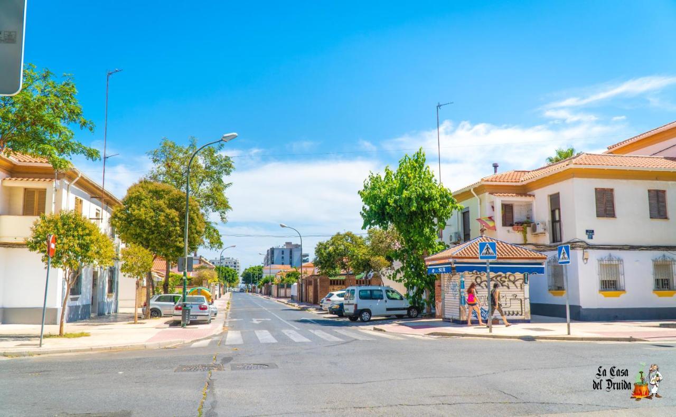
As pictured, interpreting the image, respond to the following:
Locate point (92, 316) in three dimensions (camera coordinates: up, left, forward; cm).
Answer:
(-620, 1408, 2953)

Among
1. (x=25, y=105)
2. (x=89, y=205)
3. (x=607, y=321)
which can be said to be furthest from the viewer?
(x=89, y=205)

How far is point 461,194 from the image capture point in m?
32.5

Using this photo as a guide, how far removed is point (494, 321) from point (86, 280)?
827 inches

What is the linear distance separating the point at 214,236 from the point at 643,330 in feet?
89.9

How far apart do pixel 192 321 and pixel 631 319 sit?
2131 centimetres

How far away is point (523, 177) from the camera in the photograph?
3016cm

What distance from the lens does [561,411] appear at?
6.96m

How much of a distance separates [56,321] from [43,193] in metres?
5.95

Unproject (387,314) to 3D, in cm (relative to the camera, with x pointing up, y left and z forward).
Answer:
(-543, -253, 2639)

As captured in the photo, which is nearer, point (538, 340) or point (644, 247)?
point (538, 340)

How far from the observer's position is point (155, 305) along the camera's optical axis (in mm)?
29312

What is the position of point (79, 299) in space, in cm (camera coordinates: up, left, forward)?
(-468, 1334, 2656)

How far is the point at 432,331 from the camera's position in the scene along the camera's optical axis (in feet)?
63.1

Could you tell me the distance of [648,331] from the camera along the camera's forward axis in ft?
60.5

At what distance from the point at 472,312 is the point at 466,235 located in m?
11.2

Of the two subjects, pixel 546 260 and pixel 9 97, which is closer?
pixel 9 97

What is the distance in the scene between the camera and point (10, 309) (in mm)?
22875

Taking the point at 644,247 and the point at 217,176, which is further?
the point at 217,176

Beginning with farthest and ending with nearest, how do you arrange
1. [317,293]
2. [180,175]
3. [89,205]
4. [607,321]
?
1. [317,293]
2. [180,175]
3. [89,205]
4. [607,321]

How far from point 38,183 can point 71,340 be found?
9.70 metres

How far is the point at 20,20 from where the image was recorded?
4.49m

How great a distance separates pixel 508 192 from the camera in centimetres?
2930
